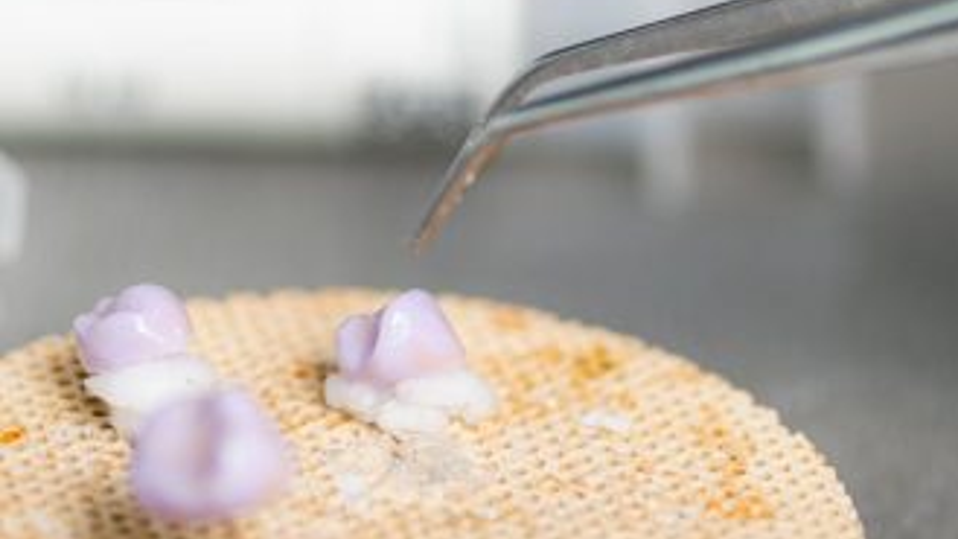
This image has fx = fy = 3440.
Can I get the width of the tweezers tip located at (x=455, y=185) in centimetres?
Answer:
0.2cm
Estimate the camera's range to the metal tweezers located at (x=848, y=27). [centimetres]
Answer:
22.1cm
